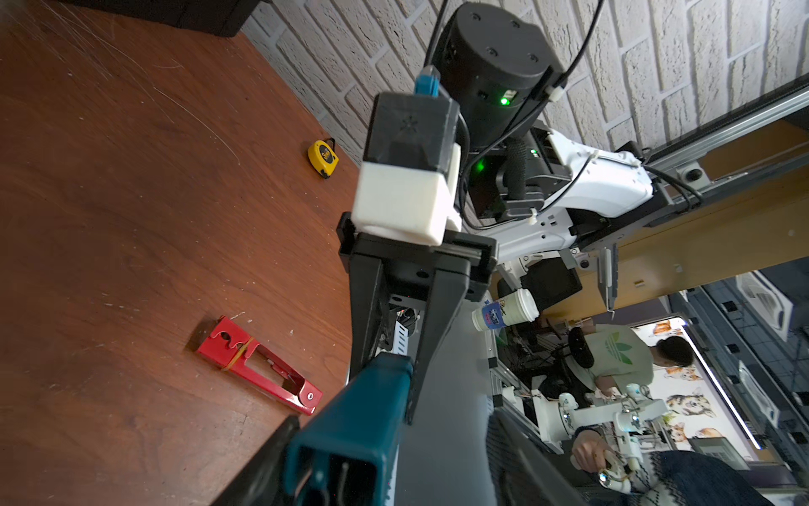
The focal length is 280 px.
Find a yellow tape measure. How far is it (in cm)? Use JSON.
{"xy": [324, 159], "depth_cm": 52.7}
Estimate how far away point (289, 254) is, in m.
0.414
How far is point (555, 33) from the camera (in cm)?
50.5
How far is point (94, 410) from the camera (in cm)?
21.8
